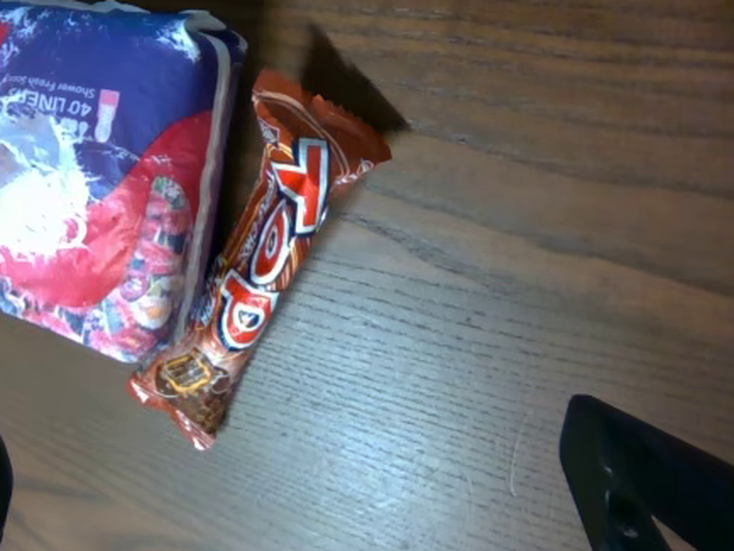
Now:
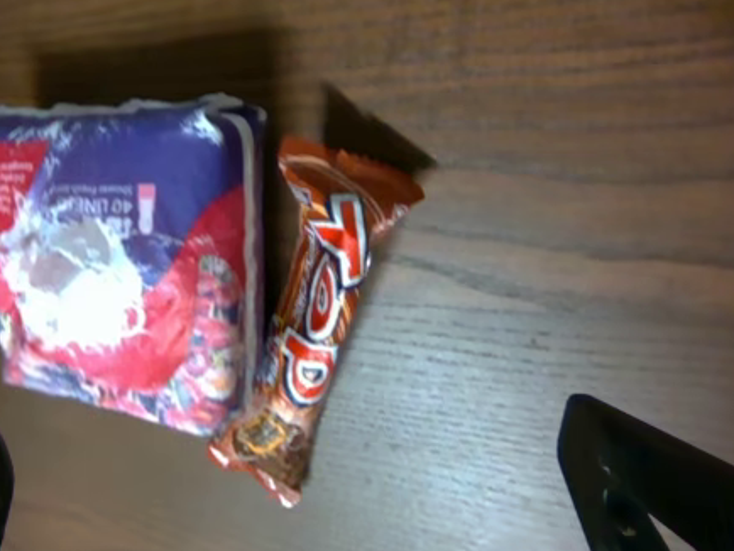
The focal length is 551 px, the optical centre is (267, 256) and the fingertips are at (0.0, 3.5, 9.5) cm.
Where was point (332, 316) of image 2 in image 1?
[278, 262]
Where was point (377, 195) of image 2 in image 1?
[346, 146]
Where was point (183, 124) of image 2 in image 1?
[160, 32]
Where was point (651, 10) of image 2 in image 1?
[643, 10]
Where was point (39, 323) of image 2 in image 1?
out of view
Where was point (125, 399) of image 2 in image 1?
[51, 315]
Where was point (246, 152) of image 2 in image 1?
[220, 77]
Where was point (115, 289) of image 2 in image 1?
[59, 196]
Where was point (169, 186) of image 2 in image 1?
[135, 96]
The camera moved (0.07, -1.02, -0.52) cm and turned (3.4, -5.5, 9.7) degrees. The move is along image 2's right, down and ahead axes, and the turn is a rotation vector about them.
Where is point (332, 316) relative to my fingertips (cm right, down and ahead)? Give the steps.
Match in image 1: (278, 262)
Lens distortion: small
Corrected for the turn = (278, 262) rotated by (-3.4, 5.5, -9.7) degrees = (335, 288)
Parallax in y = 288 - 316 = -28 px
Pixels from centre = 288 - 256 = 32 px
Depth = (focal length * move down - pixels from centre * move ahead) / parallax = (551 * (-1.02) - 32 * (-0.52)) / (-28) = (-562.02 - (-16.64)) / (-28) = -545.38 / (-28) = 19.5 cm
Right of the camera = (x - centre x) * depth / focal length = (332 - 267) * 19.5 / 551 = 2.3 cm
Down from the camera = (y - centre y) * depth / focal length = (316 - 256) * 19.5 / 551 = 2.1 cm
Offset = (right, down, depth) - fingertips = (2.3, 2.1, 19.5) - (0.0, 3.5, 9.5) = (2.3, -1.4, 10.0) cm
Is that point where the fingertips would close? no
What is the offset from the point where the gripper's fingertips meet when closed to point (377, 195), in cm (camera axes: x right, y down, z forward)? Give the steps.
Match in image 1: (346, 146)
Lens distortion: small
Corrected for the turn = (346, 146) rotated by (-3.4, 5.5, -9.7) degrees = (382, 162)
Parallax in y = 162 - 195 = -33 px
Pixels from centre = 162 - 256 = -94 px
Depth = (focal length * move down - pixels from centre * move ahead) / parallax = (551 * (-1.02) - (-94) * (-0.52)) / (-33) = (-562.02 - 48.88) / (-33) = -610.9 / (-33) = 18.5 cm
Right of the camera = (x - centre x) * depth / focal length = (377 - 267) * 18.5 / 551 = 3.7 cm
Down from the camera = (y - centre y) * depth / focal length = (195 - 256) * 18.5 / 551 = -2.0 cm
Offset = (right, down, depth) - fingertips = (3.7, -2.0, 18.5) - (0.0, 3.5, 9.5) = (3.7, -5.5, 9.0) cm
Is that point where the fingertips would close? no
